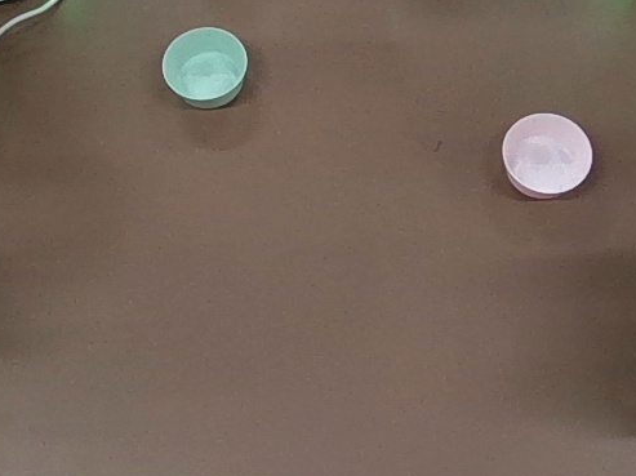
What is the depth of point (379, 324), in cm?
110.8
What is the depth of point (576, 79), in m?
1.234
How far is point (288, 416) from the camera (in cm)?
107.2
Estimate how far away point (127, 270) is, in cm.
114.7
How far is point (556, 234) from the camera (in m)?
1.143
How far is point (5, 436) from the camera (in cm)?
106.7
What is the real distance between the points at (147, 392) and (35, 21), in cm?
60.6
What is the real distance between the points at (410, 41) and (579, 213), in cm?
35.2
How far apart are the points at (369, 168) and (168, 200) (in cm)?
28.4
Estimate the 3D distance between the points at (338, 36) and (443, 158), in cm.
24.4
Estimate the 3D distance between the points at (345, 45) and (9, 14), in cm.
51.2
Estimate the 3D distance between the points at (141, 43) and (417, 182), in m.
0.469
